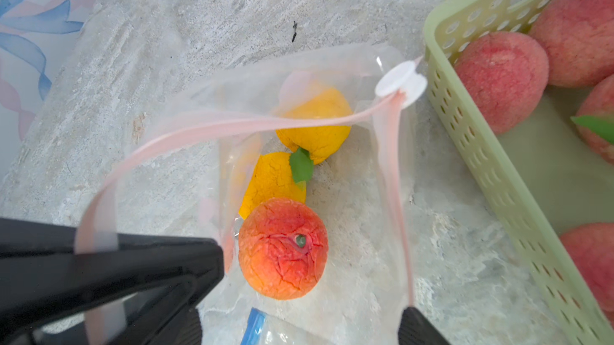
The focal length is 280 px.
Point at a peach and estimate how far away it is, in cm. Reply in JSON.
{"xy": [283, 249], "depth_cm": 17.6}
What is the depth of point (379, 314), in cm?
23.4
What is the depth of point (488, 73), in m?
0.190
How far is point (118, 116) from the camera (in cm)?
36.3
